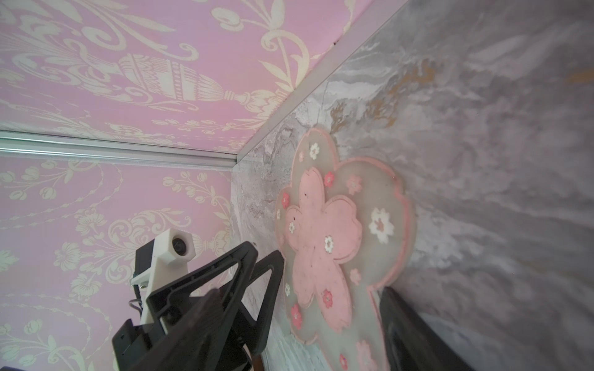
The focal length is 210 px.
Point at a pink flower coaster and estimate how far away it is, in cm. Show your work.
Position in the image: (343, 211)
Edges: (320, 347), (357, 158)
Apparent size = √((357 − 320)² + (347 − 158)²) = 193 px
Real size ≈ 12.2 cm
Depth = focal length × real size / apparent size = 210 × 12.2 / 193 = 13.3 cm
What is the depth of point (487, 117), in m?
0.07
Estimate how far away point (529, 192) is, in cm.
5.8
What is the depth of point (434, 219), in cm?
8.0
